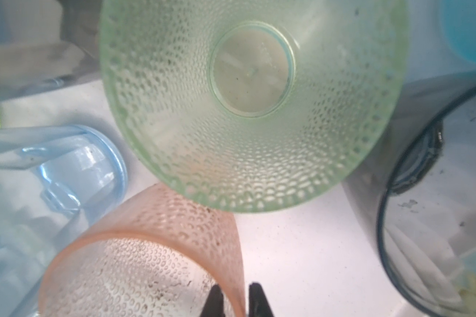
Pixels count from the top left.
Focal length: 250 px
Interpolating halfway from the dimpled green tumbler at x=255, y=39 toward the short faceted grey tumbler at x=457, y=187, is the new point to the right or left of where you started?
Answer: right
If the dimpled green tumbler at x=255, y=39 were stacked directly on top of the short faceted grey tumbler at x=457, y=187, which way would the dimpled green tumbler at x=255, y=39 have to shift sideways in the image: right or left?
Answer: right
